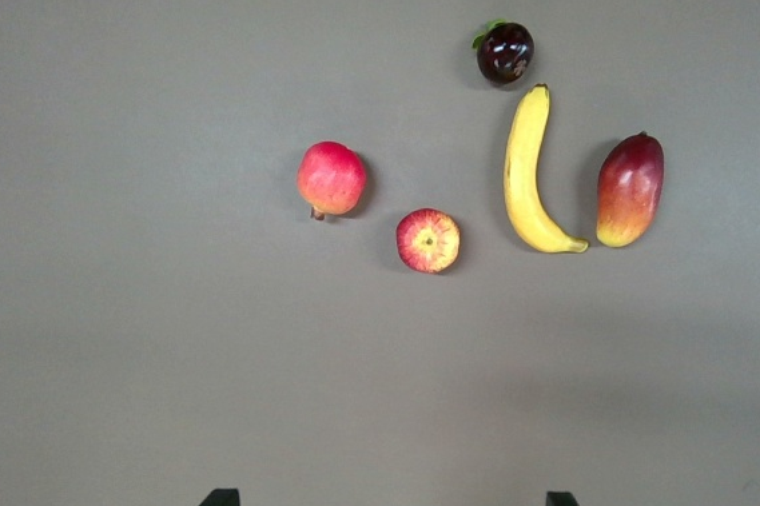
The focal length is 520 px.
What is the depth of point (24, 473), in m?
0.733
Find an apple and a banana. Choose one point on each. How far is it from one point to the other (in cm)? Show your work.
Apple: pixel (428, 231), depth ≈ 57.1 cm
Banana: pixel (534, 227), depth ≈ 58.3 cm
Gap across the image ≈ 12.1 cm
Depth gap = 58.3 − 57.1 = 1.2 cm
Straight-line distance = √(gap across the image² + depth gap²) = √(12.1² + 1.2²) = 12.2 cm
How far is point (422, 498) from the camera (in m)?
0.695
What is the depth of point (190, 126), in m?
0.629
